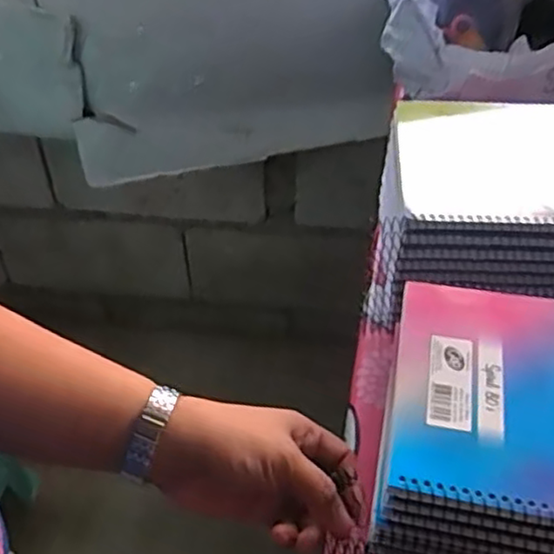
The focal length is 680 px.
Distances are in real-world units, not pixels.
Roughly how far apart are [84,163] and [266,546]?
71.6 centimetres

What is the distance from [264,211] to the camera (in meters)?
1.249

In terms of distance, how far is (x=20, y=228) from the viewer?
132.0 centimetres

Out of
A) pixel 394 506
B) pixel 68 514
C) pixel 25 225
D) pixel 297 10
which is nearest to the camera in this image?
pixel 394 506

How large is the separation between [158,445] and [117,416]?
29 millimetres

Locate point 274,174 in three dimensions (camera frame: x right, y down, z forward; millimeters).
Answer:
(-7, -172, 1181)

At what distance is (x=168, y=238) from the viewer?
1320mm

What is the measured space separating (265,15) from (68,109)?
0.347 meters

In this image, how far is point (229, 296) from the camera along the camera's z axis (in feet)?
4.511

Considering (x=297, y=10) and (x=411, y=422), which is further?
(x=297, y=10)

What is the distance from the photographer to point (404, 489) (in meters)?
0.345

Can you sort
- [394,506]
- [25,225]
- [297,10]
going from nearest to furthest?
[394,506] → [297,10] → [25,225]

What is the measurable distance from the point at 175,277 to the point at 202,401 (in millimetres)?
975

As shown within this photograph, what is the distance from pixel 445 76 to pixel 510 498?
0.508 m

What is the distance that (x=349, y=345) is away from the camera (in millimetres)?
1342

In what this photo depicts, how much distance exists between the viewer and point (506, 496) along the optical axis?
341 millimetres

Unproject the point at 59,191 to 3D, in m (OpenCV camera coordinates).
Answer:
(-0.407, -0.156, 1.264)

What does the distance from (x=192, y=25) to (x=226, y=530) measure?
2.726 ft

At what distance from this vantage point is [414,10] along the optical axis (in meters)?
0.741

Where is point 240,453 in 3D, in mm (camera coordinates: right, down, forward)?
(-21, 101, 381)

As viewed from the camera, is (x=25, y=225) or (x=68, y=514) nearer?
(x=68, y=514)

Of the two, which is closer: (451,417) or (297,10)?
(451,417)

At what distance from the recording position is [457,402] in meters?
0.380
